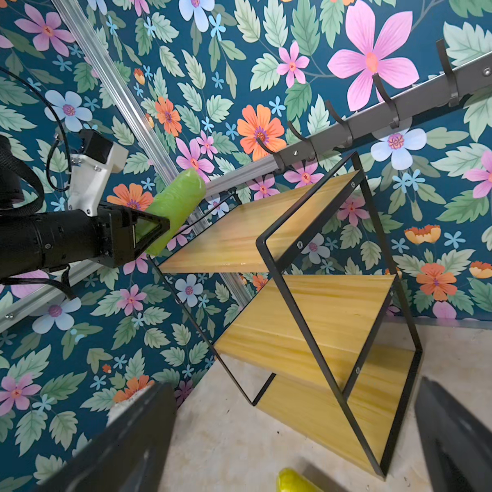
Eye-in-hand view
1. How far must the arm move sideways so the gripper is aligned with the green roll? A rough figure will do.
14cm to the left
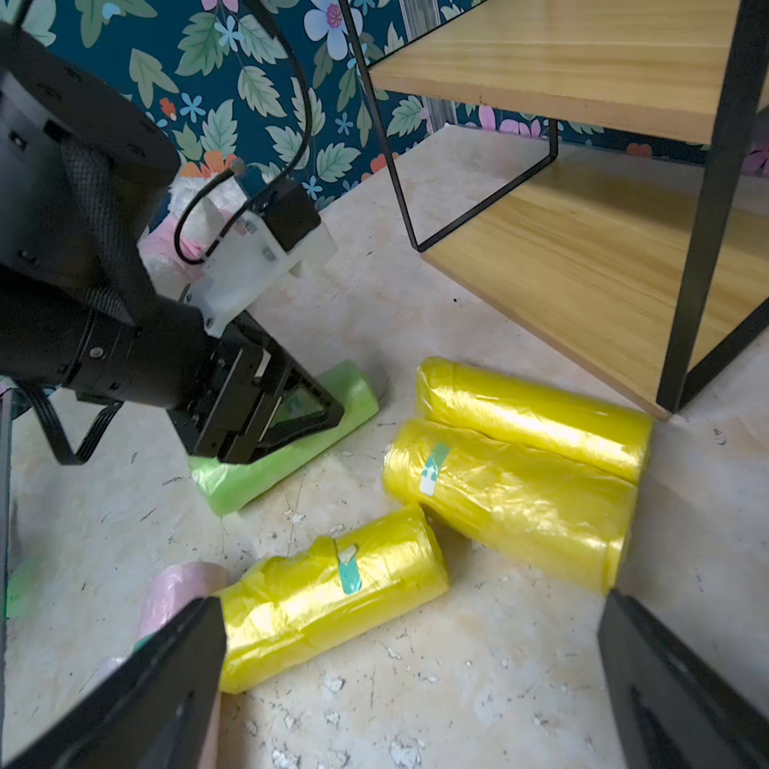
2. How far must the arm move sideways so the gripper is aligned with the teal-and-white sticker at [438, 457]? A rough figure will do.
2cm to the right
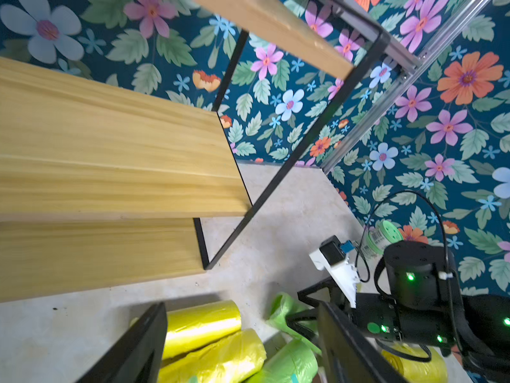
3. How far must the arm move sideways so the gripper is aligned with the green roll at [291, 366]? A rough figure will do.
6cm to the right
